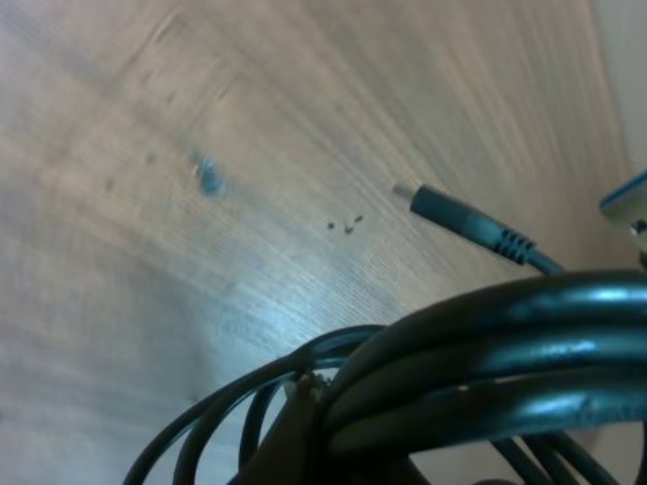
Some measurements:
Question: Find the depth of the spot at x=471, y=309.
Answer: Maybe 6.7 centimetres.

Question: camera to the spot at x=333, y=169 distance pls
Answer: It's roughly 26.6 centimetres from the lens.

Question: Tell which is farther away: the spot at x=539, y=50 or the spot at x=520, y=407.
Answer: Looks like the spot at x=539, y=50.

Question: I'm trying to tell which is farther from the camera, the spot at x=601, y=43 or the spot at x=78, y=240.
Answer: The spot at x=601, y=43, I'd say.

